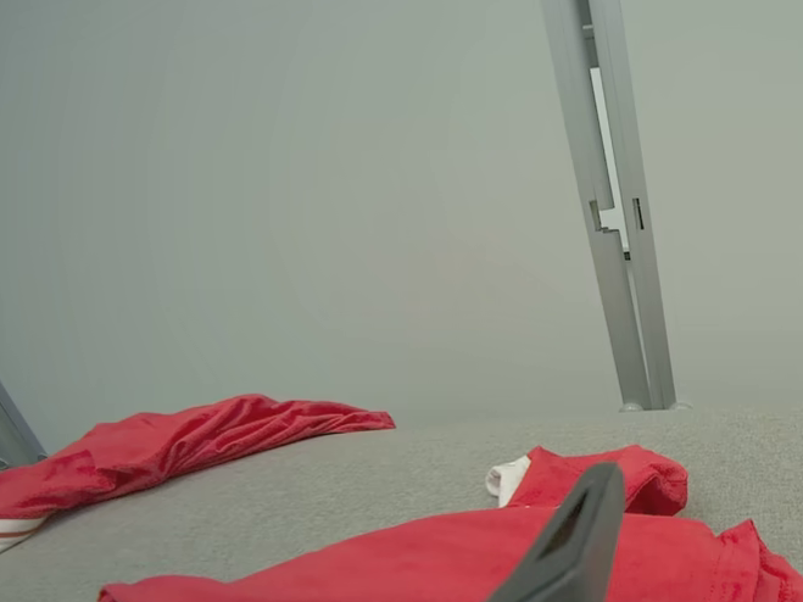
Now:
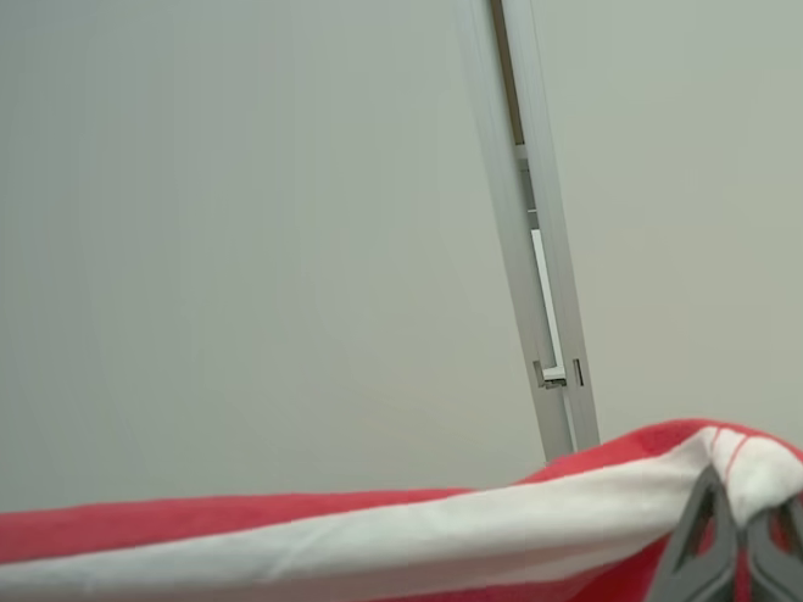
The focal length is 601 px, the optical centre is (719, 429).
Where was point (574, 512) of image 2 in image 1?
moved
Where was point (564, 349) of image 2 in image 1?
[624, 191]
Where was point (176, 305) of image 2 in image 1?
[216, 138]
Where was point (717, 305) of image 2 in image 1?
[795, 133]
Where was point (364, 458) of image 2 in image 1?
[419, 307]
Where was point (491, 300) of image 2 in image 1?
[544, 128]
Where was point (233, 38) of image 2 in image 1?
out of view
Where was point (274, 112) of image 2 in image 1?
out of view
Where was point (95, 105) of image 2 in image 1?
out of view
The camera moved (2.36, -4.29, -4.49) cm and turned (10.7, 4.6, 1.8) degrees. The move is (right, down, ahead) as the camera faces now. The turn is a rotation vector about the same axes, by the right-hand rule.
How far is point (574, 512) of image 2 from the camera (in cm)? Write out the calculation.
Same point in image 1: it moved, so can't triangulate
Depth ≈ 10.6 cm
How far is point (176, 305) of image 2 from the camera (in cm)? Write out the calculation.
Same point in image 1: (216, 138)
Lens distortion: too large to triangulate
Depth ≈ 74.6 cm
